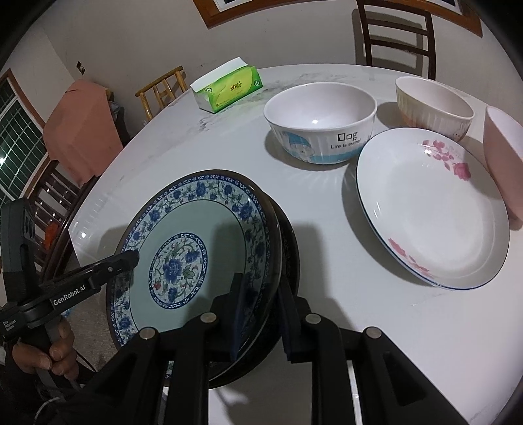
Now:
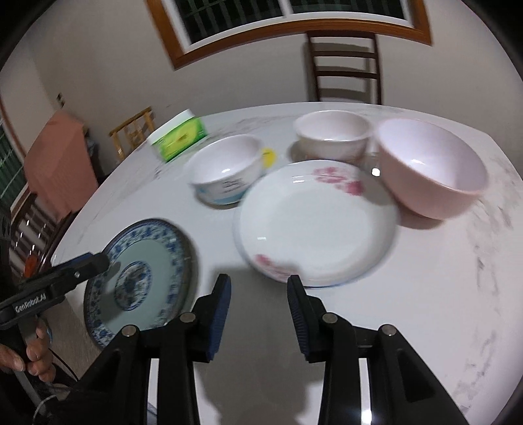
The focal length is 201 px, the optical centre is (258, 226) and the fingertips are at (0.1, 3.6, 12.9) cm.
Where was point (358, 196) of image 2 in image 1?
[465, 180]
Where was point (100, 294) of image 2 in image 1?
[128, 279]
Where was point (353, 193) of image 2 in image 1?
[460, 176]
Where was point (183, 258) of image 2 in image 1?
[265, 230]
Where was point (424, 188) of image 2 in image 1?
out of view
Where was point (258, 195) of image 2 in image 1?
[374, 159]
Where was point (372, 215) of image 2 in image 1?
[483, 207]
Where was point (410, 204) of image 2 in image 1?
[510, 200]
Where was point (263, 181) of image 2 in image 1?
[375, 143]
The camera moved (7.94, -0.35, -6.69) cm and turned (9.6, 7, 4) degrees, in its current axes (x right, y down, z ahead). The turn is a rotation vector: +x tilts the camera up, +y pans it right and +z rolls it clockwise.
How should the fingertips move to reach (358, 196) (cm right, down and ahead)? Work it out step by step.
Match in image 1: (465, 180)
Lens distortion: too large to triangulate
Depth ≈ 21.7 cm
Right of the camera ≈ 11.9 cm
Down from the camera ≈ -3.6 cm
From the fingertips = (right, down, depth) − fingertips = (11.9, -3.6, 21.7) − (0.1, 3.6, 12.9) = (11.8, -7.2, 8.8) cm
Between the fingers? no
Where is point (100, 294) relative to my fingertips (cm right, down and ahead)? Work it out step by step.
Match in image 1: (128, 279)
Lens distortion: too large to triangulate
Depth ≈ 21.9 cm
Right of the camera ≈ -23.7 cm
Down from the camera ≈ 10.2 cm
From the fingertips = (right, down, depth) − fingertips = (-23.7, 10.2, 21.9) − (0.1, 3.6, 12.9) = (-23.8, 6.6, 9.0) cm
Between the fingers? no
